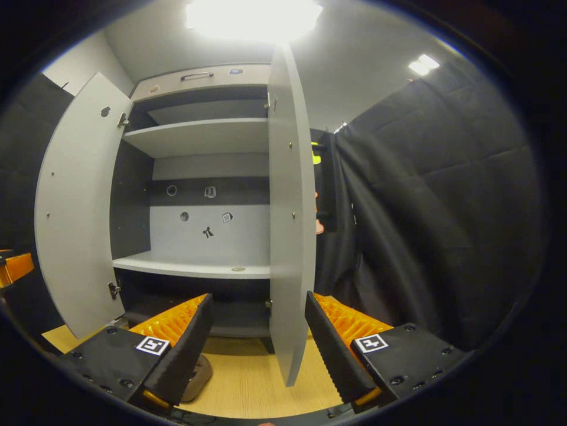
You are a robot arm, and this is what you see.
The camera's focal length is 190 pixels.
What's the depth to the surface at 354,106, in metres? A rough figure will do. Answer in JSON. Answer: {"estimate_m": 1.53}
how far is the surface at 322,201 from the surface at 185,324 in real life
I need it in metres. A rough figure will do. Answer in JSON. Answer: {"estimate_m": 1.26}
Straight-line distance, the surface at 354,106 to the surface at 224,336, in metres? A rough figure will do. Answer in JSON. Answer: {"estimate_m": 2.16}
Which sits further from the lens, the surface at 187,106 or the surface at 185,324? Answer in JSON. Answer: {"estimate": "surface at 187,106"}
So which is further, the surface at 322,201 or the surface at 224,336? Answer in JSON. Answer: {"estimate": "surface at 322,201"}
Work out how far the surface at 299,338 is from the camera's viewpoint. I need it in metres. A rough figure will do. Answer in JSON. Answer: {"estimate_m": 0.17}
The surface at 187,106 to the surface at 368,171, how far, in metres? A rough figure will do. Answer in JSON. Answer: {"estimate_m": 1.07}
